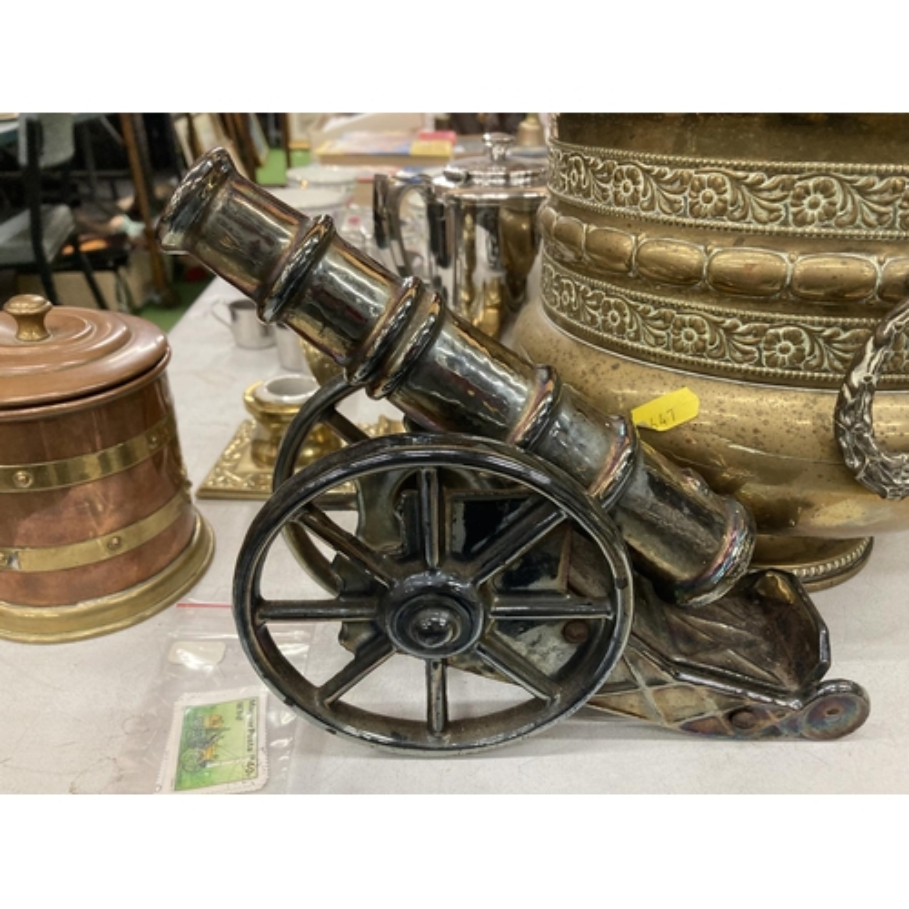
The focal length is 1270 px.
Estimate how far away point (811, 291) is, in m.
0.489
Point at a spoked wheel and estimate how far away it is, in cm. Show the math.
Pixel: (446, 595)
Endpoints: (235, 595), (631, 595)
Size in pixels = 631 - 235 = 396 px
Actual size ~ 15.4 cm
Distance from the camera = focal length * actual size / size in pixels = 1270 * 15.4 / 396 = 49.4 cm
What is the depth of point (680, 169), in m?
0.496
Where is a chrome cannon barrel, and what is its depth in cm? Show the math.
Pixel: (453, 373)
Endpoints: (175, 193), (748, 564)
Size in pixels = sqrt((748 - 175)**2 + (564 - 193)**2) = 683 px
Actual size ~ 25.3 cm
Distance from the camera = focal length * actual size / size in pixels = 1270 * 25.3 / 683 = 47.0 cm
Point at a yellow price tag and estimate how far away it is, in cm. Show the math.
Pixel: (668, 411)
Endpoints: (631, 420), (699, 400)
Size in pixels = sqrt((699 - 631)**2 + (420 - 400)**2) = 71 px
Actual size ~ 2.9 cm
Distance from the camera = focal length * actual size / size in pixels = 1270 * 2.9 / 71 = 51.9 cm
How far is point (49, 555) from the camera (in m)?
0.574
